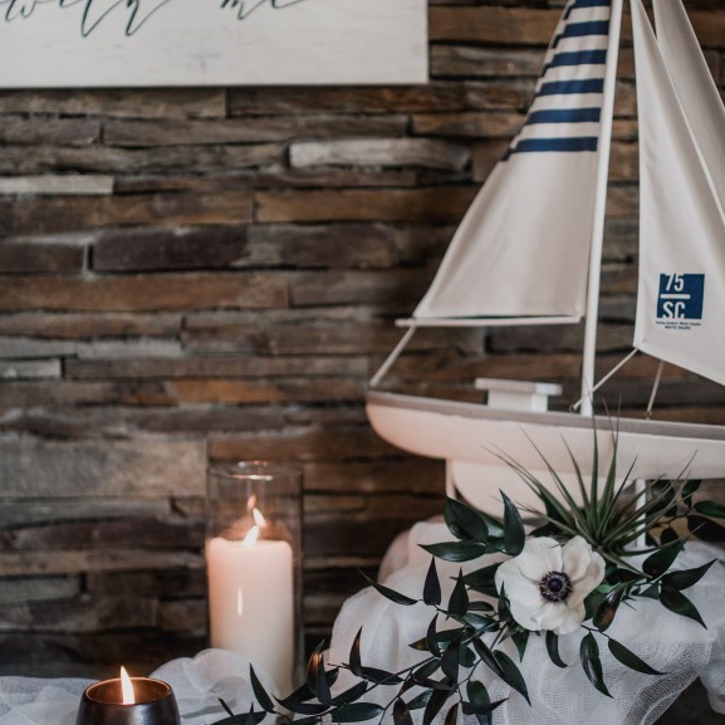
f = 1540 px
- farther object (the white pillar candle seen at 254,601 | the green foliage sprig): the white pillar candle
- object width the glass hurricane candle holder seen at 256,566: 0.3 feet
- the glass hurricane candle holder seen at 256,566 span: 0.7 feet
